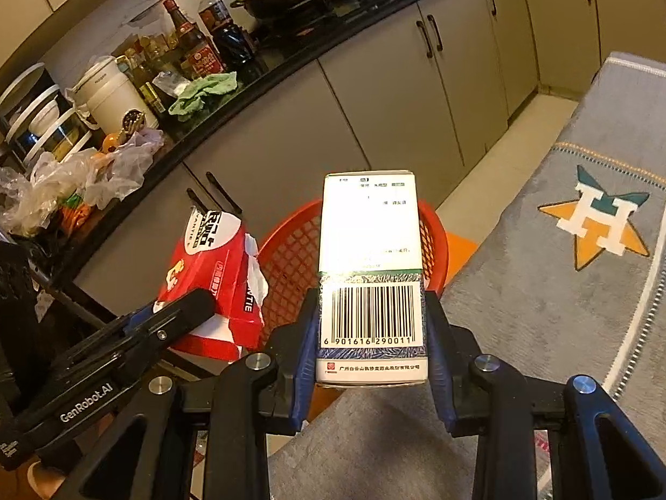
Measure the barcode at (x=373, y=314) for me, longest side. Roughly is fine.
30 millimetres
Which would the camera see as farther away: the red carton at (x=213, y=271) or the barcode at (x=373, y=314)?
the red carton
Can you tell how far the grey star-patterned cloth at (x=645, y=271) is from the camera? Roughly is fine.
176 millimetres
